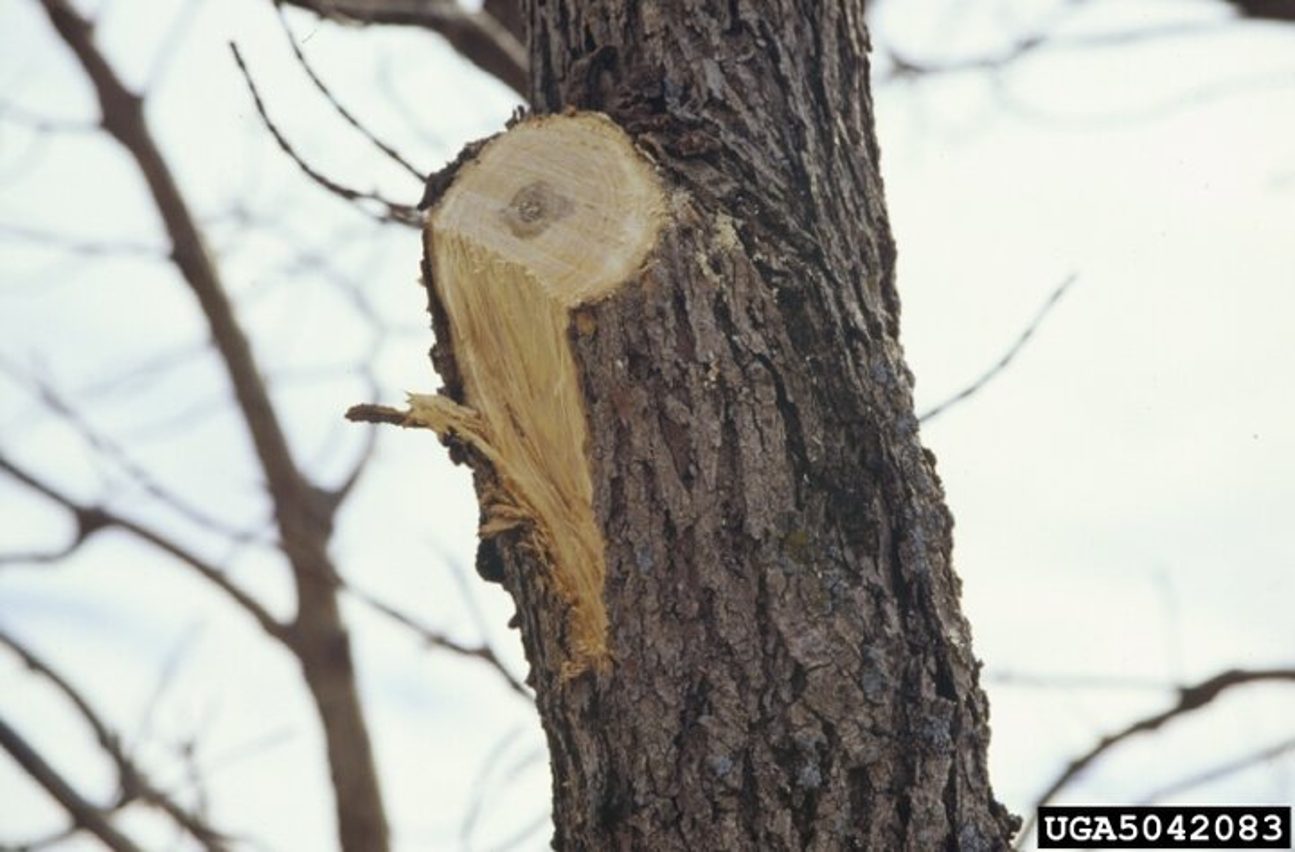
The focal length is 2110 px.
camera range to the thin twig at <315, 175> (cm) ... 118
